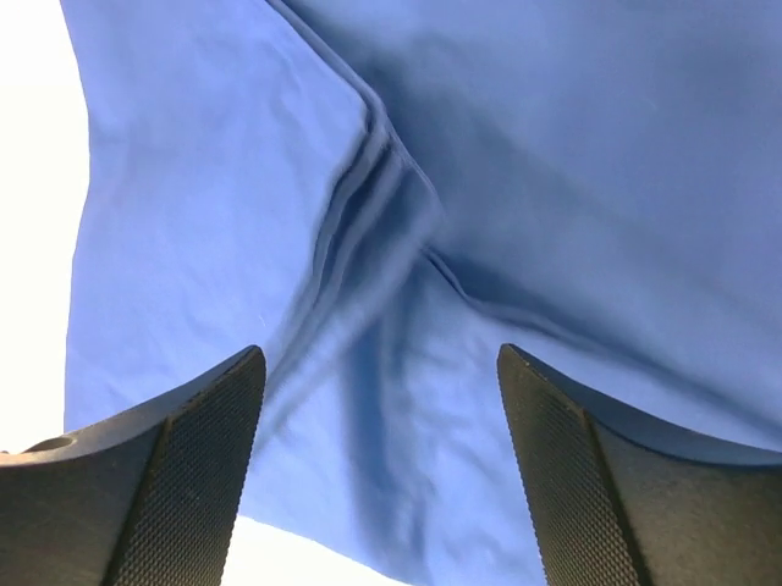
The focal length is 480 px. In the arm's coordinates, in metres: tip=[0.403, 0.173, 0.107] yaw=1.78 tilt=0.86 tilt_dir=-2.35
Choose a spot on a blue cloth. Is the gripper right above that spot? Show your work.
Blue cloth: pixel (593, 145)
Where the gripper would land: (476, 310)
Offset right in the image ≈ 0.043 m
Offset up in the image ≈ 0.070 m
Image right, in the arm's axes = (cos(yaw), sin(yaw)) = (cos(1.78), sin(1.78)) = (-0.208, 0.978)
Image up, in the arm's axes = (-sin(yaw), cos(yaw)) = (-0.978, -0.208)
Move = offset right × image right + offset up × image up = 0.043 × (-0.208, 0.978) + 0.070 × (-0.978, -0.208) = (-0.077, 0.027) m
New position = tip + move = (0.403, 0.173) + (-0.077, 0.027) = (0.326, 0.200) m
Length of the move = √((-0.077)² + 0.027²) = 0.082 m
Lined up (within 0.02 m)? 0.082 ≥ 0.02, so no
